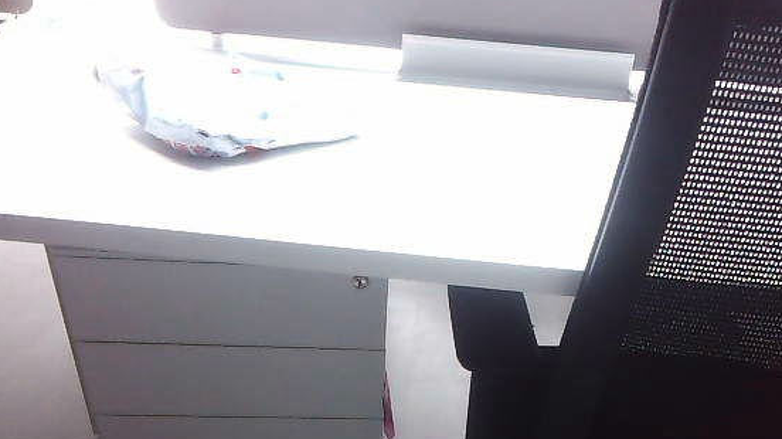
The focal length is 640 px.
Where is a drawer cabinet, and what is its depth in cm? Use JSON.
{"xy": [225, 397], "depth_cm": 87.6}
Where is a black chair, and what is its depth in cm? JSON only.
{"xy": [724, 397], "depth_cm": 49.5}
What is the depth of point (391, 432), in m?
0.969
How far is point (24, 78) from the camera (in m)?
0.836
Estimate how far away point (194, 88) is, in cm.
68.5
